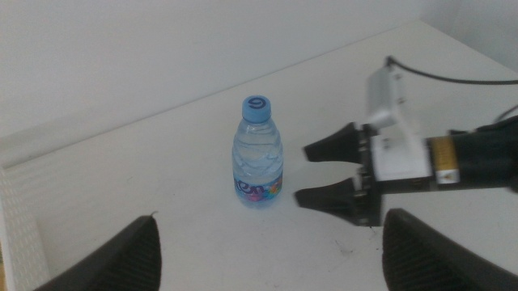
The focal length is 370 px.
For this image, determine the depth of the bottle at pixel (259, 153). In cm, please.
about 42.1 cm
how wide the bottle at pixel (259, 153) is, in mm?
about 61 mm
